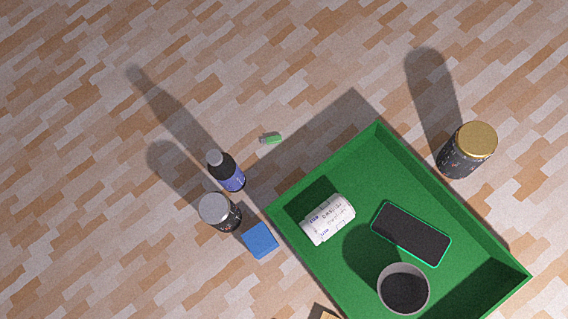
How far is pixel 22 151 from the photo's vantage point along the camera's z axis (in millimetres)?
1021

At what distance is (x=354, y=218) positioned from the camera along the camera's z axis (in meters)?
0.88

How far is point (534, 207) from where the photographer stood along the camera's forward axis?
85.6 centimetres

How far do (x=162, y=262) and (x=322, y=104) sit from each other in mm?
505

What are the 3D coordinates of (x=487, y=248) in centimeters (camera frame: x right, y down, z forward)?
(39.5, 17.4, 82.3)

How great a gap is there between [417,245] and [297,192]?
264mm

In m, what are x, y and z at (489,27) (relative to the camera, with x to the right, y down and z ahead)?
(0.475, -0.306, 0.990)

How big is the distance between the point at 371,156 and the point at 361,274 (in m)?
0.25

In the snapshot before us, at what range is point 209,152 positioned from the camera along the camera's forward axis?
0.78m

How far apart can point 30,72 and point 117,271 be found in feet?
1.97

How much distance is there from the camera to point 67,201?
96.6 cm

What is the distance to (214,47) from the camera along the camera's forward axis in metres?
1.05

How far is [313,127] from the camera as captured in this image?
0.96 m

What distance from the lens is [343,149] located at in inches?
33.74

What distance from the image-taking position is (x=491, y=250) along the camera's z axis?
0.81 metres

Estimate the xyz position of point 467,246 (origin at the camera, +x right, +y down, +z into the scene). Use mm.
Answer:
(366, 174, 842)

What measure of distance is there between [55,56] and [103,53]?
0.454 ft
